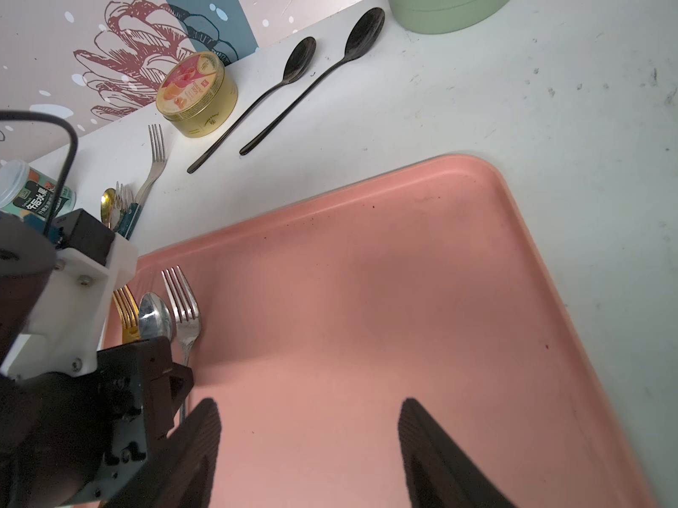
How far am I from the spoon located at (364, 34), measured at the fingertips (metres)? 0.360 m.
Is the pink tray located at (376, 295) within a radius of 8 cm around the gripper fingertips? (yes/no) No.
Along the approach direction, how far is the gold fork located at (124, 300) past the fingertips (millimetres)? 178 mm.
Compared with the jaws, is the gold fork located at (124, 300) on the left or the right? Left.
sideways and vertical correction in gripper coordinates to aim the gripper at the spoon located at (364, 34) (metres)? 0.061 m to the right, 0.148 m up.
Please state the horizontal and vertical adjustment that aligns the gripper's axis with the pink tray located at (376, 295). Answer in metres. 0.052 m to the right, 0.039 m down.
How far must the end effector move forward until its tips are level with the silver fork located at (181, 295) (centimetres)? 16.9 cm.
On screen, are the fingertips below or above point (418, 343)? Below.
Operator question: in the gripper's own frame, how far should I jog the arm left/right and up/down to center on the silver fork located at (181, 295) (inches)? 4.9 in to the left, 2.9 in down.
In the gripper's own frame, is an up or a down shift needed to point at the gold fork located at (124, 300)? Down.
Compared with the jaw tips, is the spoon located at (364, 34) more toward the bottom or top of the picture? Top.
